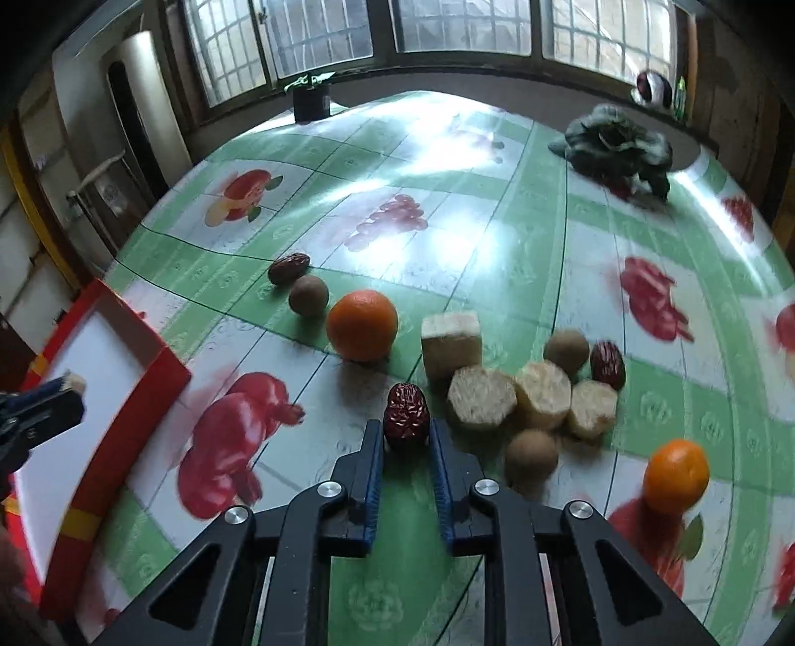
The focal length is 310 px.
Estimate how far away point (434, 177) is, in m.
0.280
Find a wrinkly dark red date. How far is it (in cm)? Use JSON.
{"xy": [406, 410], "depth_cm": 12.3}
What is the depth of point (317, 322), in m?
0.177
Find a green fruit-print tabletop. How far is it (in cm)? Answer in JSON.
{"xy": [522, 239], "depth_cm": 20.6}
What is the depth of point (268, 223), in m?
0.264
